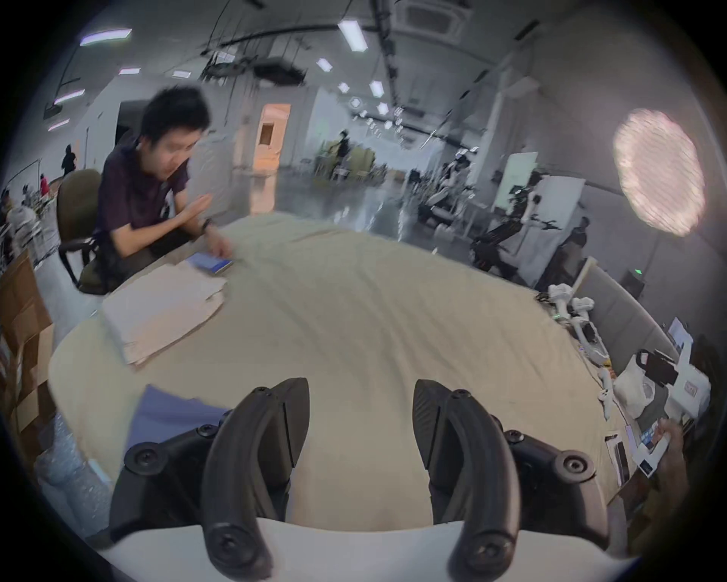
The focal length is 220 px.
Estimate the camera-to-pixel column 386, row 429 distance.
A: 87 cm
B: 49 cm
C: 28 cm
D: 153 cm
C

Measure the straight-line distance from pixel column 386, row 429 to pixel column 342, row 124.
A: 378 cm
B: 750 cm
B

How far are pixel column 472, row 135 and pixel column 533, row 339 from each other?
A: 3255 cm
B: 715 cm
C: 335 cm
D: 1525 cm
B

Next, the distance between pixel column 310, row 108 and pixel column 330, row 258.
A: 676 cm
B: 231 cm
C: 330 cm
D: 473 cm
A

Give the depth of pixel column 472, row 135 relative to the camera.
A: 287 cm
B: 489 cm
B

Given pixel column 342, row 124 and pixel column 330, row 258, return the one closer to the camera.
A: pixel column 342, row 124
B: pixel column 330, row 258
B

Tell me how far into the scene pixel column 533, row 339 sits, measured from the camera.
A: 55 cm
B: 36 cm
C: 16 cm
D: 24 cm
A

